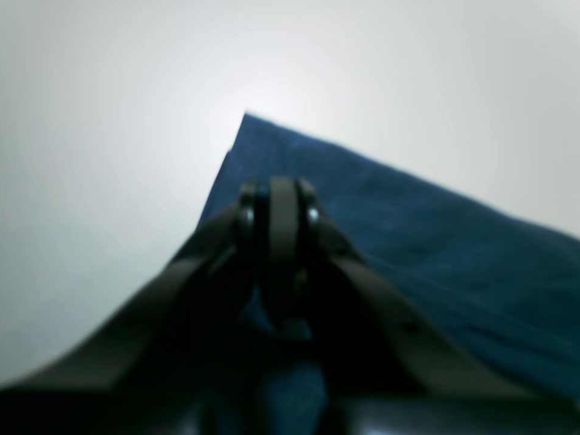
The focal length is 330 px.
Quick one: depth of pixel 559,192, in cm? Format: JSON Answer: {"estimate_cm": 21.7}
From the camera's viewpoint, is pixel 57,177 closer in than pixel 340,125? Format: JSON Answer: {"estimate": true}
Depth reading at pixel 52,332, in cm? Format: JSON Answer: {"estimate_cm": 13.7}
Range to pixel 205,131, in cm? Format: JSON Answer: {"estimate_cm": 18.1}
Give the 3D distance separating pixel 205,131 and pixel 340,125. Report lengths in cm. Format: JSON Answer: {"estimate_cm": 8.0}
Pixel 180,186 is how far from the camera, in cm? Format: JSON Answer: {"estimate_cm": 16.7}
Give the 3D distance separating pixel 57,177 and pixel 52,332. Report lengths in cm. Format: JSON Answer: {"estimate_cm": 7.4}
